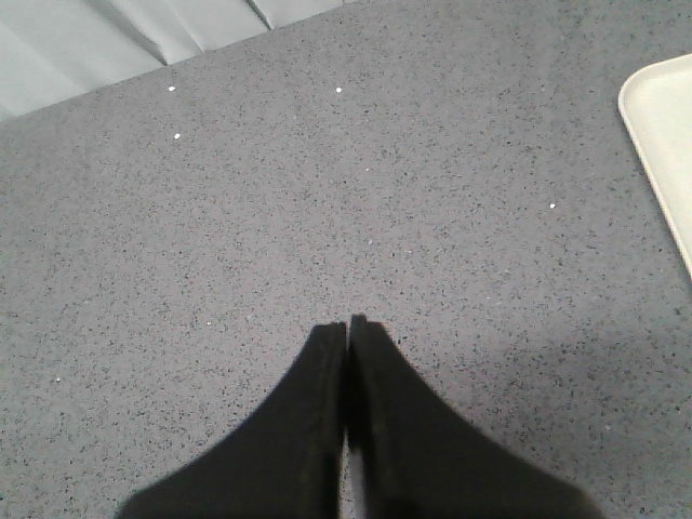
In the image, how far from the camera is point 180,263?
1.640ft

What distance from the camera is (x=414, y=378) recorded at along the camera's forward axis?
0.302ft

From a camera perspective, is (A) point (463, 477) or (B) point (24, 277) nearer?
(A) point (463, 477)

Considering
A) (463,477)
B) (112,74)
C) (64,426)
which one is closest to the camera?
(463,477)

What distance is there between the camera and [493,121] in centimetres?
45.4

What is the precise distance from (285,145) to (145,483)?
0.316 meters

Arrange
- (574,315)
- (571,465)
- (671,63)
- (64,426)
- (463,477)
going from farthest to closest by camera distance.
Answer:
1. (64,426)
2. (671,63)
3. (574,315)
4. (571,465)
5. (463,477)

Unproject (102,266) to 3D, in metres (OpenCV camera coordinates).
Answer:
(-0.244, 0.031, 0.532)

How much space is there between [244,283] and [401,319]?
0.147 meters

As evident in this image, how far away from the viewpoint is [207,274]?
1.585 ft

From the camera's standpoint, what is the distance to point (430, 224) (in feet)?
1.409

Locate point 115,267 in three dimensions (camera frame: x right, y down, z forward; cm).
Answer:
(-22.8, 3.2, 52.5)

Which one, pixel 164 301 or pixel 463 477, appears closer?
pixel 463 477

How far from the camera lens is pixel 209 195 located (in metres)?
0.527

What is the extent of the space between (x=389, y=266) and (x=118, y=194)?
32.4 centimetres

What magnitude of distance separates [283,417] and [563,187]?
0.375m

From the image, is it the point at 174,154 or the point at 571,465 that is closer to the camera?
the point at 571,465

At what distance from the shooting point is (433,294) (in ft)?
1.317

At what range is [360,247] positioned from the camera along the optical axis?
0.442 m

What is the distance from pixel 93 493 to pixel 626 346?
0.409 meters

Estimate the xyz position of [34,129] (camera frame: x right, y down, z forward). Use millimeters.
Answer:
(-397, -135, 679)

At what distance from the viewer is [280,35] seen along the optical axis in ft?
1.973

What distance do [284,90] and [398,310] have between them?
28.1 cm
